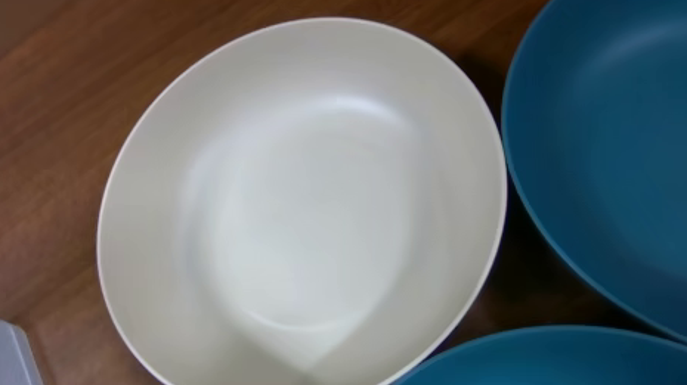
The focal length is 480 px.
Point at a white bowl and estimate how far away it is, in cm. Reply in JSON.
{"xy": [305, 196], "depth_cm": 27.7}
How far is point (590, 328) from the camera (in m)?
0.172
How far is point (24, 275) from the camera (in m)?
0.315
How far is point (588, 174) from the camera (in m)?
0.240
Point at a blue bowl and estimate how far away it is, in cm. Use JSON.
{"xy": [656, 112], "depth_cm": 24.2}
